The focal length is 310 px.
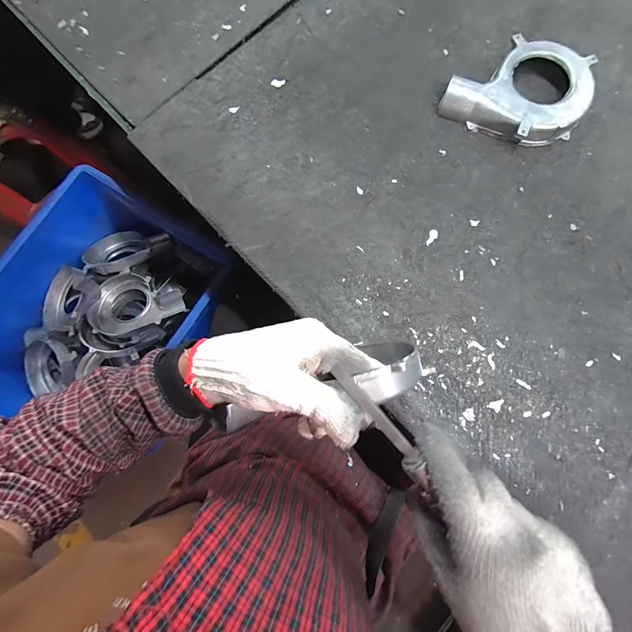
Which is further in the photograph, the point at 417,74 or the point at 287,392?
the point at 417,74

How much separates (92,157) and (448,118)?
1241mm

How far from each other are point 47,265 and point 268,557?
777mm

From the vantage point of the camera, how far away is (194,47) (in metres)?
0.49

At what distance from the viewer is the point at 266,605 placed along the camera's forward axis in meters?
0.21

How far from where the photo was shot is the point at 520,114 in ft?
1.38

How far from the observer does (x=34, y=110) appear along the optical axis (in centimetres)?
90.0

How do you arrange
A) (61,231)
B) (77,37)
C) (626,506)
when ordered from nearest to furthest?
(626,506), (77,37), (61,231)

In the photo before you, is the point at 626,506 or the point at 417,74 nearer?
the point at 626,506

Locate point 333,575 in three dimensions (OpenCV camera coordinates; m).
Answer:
(0.015, 0.227, 0.270)

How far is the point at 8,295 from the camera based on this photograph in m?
0.65

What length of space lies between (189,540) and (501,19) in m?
0.77

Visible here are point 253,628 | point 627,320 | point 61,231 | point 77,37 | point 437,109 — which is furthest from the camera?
point 61,231

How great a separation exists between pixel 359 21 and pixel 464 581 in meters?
0.71

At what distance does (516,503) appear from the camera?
23.5 cm

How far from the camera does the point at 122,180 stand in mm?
1236

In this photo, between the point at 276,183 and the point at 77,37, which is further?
the point at 77,37

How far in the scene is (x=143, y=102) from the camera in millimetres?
464

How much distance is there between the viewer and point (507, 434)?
0.38 meters

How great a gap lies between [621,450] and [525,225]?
0.30 m

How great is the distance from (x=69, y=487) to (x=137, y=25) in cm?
67.4

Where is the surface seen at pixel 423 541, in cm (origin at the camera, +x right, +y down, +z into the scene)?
(8.4, 17.6, 24.1)

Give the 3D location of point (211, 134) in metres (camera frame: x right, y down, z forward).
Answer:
(-0.155, -0.268, 0.454)
